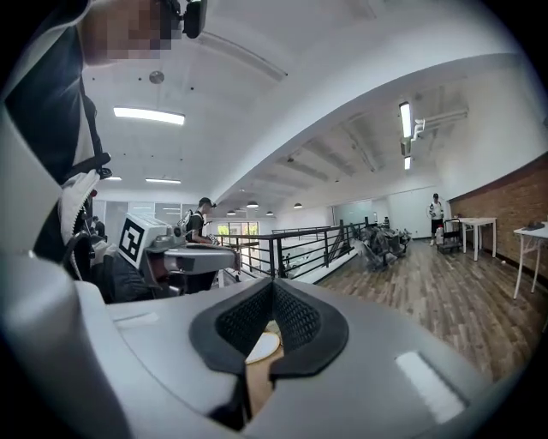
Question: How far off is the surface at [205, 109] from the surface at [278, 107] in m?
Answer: 1.74

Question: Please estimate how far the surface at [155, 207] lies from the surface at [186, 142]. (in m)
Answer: 3.00

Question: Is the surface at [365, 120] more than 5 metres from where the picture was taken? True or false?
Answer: false

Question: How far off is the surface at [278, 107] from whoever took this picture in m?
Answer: 1.67

